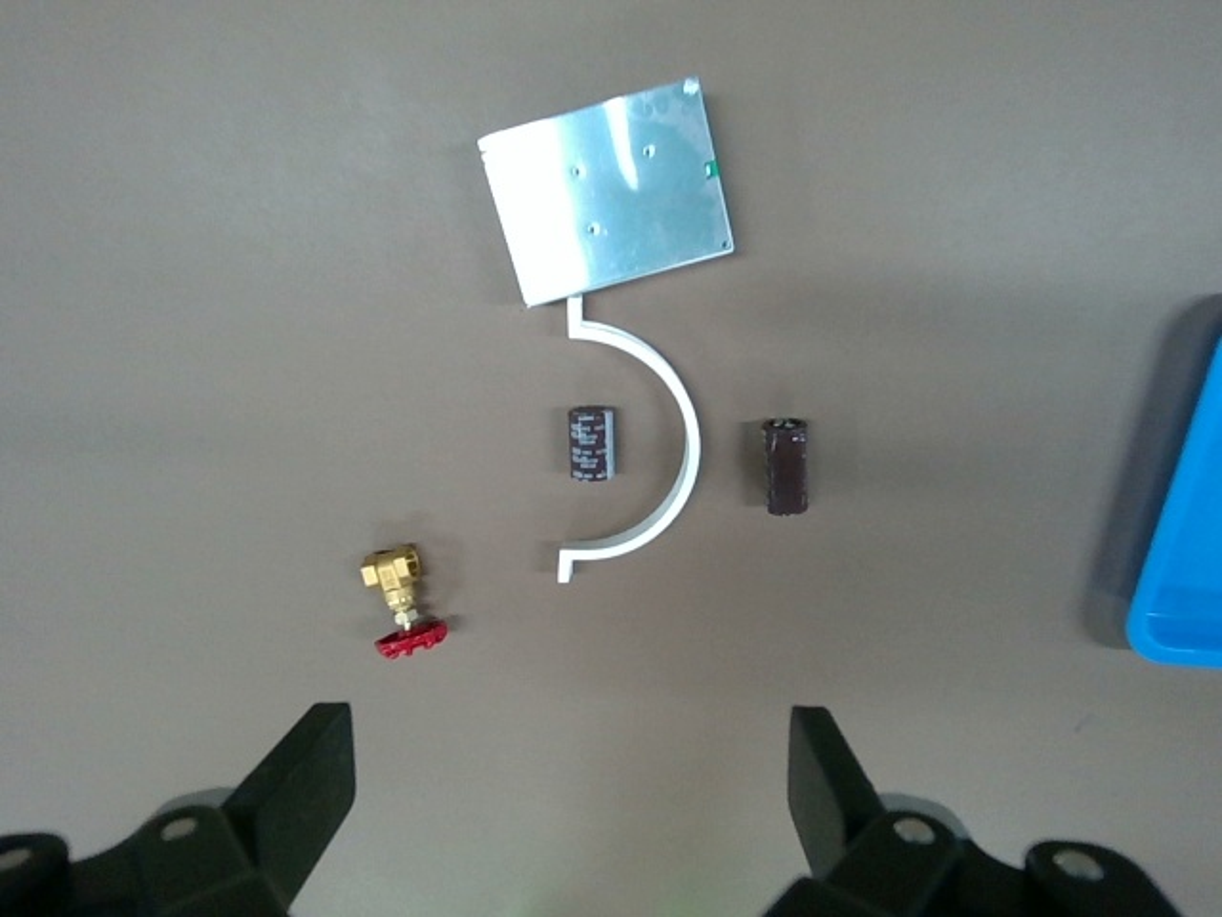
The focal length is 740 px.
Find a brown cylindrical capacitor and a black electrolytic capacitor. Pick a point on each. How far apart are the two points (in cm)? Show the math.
Brown cylindrical capacitor: pixel (783, 467), depth: about 49.4 cm
Black electrolytic capacitor: pixel (590, 442), depth: about 48.8 cm
Difference in the image plane: about 12.9 cm
Depth difference = 49.4 - 48.8 = 0.6 cm
Straight-line distance = sqrt(difference in the image plane^2 + depth difference^2) = sqrt(12.9^2 + 0.6^2) = 12.9 cm
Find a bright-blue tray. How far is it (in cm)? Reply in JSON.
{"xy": [1177, 516], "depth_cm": 49.6}
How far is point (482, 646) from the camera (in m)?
0.567
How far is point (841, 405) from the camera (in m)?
0.509
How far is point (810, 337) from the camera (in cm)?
49.5
